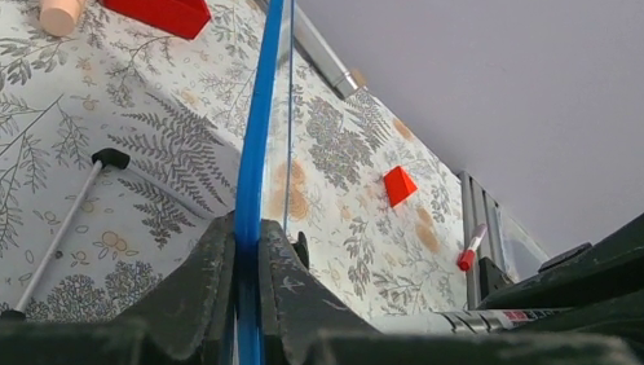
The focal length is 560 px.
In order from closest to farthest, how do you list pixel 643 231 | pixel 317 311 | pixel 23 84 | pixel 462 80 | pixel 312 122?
pixel 317 311 → pixel 643 231 → pixel 23 84 → pixel 312 122 → pixel 462 80

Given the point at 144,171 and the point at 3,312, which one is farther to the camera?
the point at 144,171

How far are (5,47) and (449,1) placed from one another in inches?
23.40

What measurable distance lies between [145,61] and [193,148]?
0.298 feet

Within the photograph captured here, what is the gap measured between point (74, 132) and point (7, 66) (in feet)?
0.199

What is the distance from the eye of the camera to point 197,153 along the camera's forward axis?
42.7 cm

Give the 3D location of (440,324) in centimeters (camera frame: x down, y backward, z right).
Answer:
(5.5, -22.6, 4.5)

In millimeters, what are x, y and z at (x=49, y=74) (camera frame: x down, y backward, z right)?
(-74, -359, -187)

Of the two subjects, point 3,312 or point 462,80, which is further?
point 462,80

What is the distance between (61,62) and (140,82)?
0.222 feet

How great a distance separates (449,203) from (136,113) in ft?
1.578

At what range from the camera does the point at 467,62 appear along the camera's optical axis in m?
0.810

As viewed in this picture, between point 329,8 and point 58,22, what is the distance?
488 millimetres

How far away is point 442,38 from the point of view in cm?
79.8

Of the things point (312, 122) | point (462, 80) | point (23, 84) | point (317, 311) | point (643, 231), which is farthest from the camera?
point (462, 80)

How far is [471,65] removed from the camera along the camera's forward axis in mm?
810

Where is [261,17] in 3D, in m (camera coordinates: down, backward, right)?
(-0.210, -0.695, -0.078)

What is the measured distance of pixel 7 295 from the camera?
25.1 cm

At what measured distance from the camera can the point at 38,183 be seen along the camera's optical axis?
0.301m

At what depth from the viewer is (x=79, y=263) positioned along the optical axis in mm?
291

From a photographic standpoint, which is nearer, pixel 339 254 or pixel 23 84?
pixel 23 84

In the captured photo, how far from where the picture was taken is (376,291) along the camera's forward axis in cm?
49.8

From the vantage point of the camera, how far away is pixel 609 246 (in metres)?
0.230
